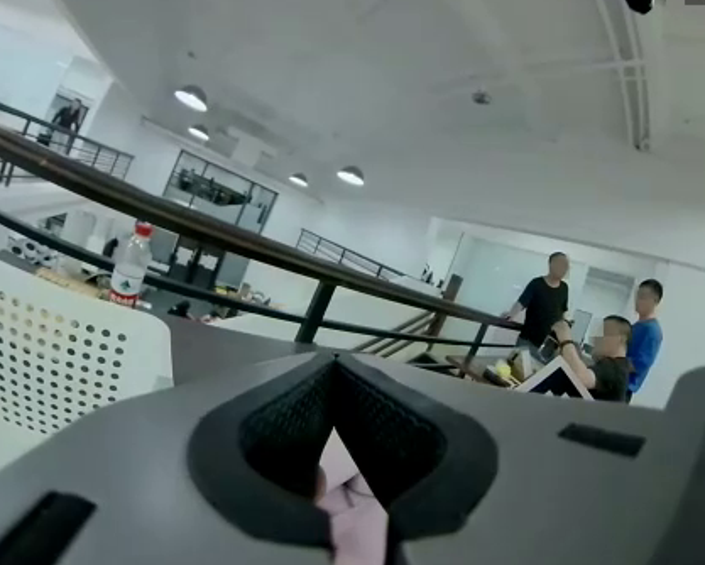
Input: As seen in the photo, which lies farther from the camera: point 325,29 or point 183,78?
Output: Point 183,78
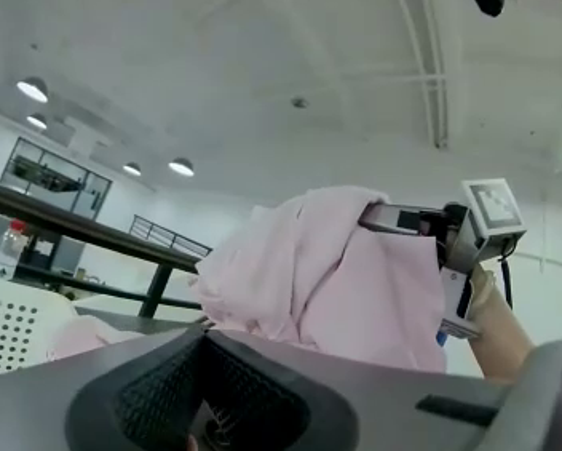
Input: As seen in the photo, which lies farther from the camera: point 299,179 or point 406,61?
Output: Point 299,179
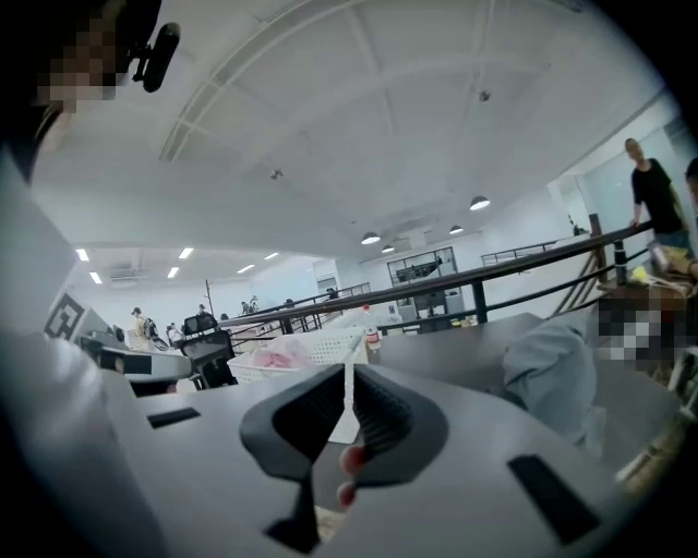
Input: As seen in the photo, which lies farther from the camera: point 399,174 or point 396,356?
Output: Point 399,174
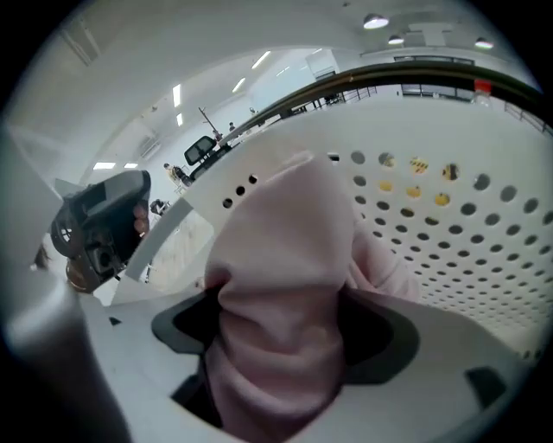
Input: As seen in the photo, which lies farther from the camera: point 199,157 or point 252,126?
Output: Point 199,157
